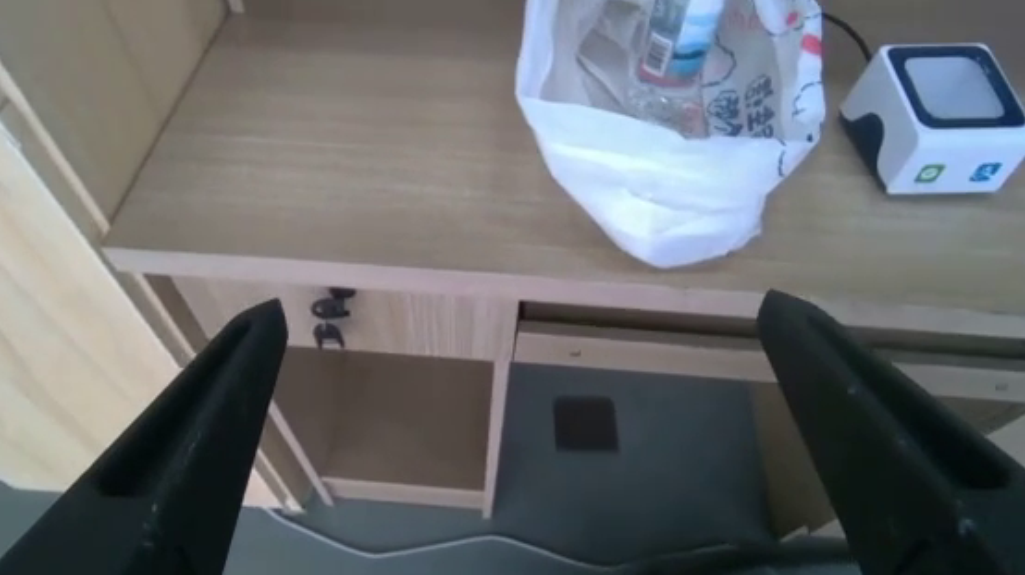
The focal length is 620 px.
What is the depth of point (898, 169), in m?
0.467
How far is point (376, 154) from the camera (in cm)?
50.4
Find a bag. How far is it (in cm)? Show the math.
Position in the image: (666, 146)
Opposite edges: (535, 133), (818, 133)
Apparent size = 818 - 535 = 283 px
Real size ≈ 19.6 cm
Depth = focal length × real size / apparent size = 620 × 19.6 / 283 = 42.9 cm
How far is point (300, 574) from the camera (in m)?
0.986
